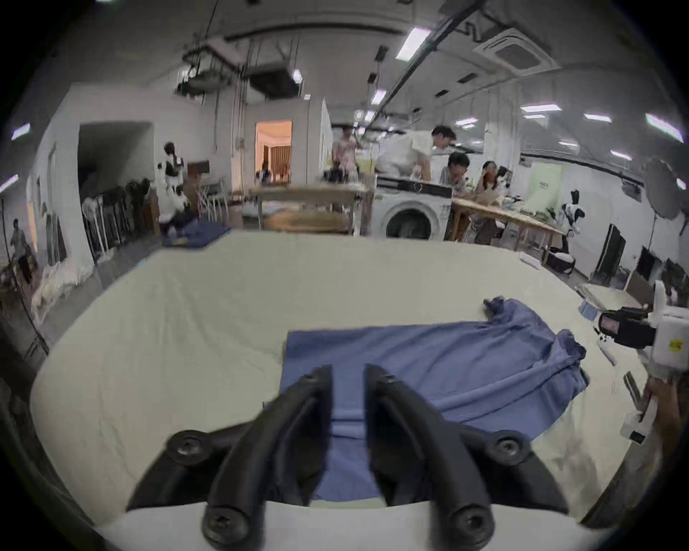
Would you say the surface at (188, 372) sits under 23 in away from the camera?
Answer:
Yes
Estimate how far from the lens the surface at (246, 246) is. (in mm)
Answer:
719 mm
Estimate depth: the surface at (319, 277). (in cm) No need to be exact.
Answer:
55 cm
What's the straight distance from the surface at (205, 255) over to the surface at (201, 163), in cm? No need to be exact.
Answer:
503 cm
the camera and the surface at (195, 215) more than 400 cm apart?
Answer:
No
